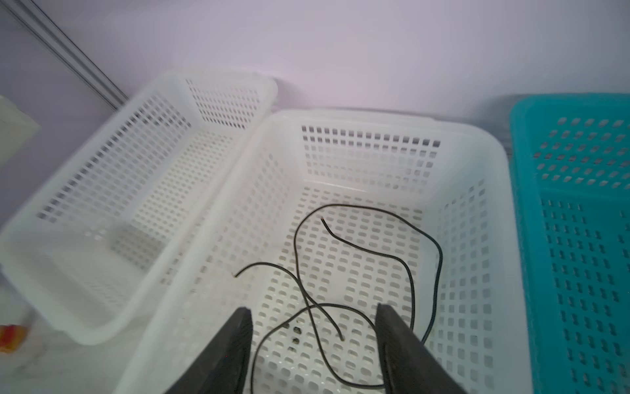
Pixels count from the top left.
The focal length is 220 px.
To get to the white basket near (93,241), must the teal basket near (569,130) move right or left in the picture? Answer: Left.
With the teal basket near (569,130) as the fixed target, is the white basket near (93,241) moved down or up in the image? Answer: Up.
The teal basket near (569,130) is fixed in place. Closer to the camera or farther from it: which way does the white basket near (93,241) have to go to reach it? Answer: Closer.
